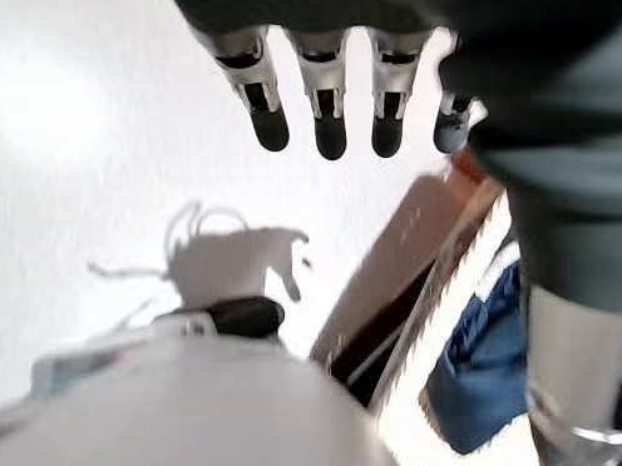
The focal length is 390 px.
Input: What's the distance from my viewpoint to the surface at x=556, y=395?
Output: 4.3 inches.
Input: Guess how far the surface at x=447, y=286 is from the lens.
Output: 10.8 inches.
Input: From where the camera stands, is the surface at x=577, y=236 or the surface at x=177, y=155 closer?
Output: The surface at x=577, y=236.
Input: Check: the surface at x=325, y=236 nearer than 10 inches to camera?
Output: No.
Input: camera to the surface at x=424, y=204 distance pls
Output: 26.9 inches.
